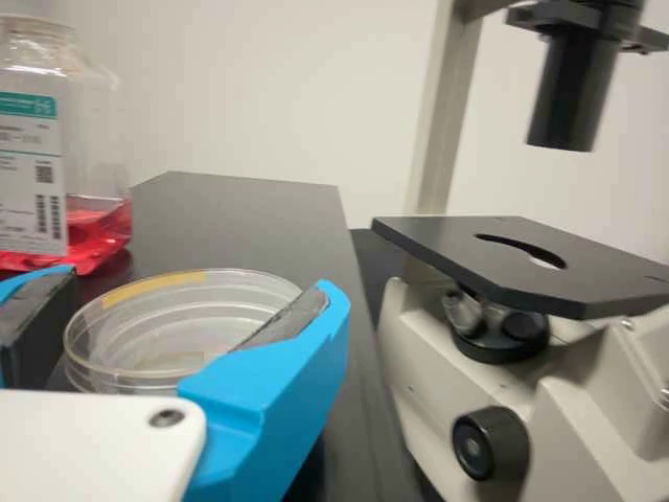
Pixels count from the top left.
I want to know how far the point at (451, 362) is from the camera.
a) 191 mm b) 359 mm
b

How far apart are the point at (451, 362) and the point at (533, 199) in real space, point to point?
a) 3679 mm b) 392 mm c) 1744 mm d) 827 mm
d

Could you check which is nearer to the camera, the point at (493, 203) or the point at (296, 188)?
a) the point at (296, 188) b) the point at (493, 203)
a

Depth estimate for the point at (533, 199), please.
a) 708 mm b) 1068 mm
b

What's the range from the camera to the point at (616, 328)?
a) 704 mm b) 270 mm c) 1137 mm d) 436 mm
b

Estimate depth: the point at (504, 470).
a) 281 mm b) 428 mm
a

